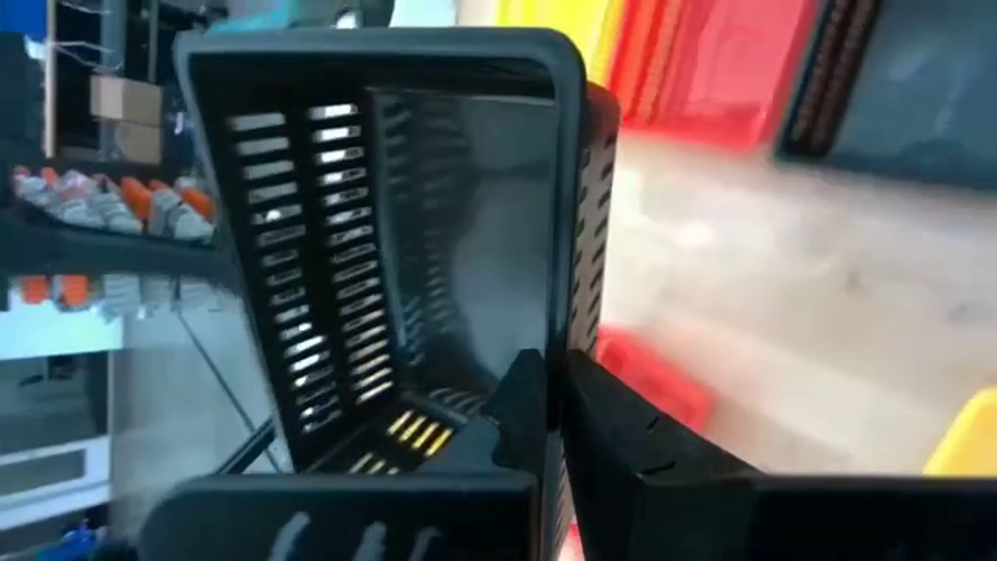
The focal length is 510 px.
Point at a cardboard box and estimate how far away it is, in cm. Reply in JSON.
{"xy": [126, 100], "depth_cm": 303.5}
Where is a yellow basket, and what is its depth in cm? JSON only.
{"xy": [963, 457], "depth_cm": 24.9}
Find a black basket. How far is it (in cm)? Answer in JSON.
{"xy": [407, 147], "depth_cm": 16.3}
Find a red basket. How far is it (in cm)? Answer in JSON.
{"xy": [708, 52], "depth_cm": 34.0}
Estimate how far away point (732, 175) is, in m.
0.337
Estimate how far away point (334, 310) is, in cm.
17.2
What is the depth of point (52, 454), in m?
4.603
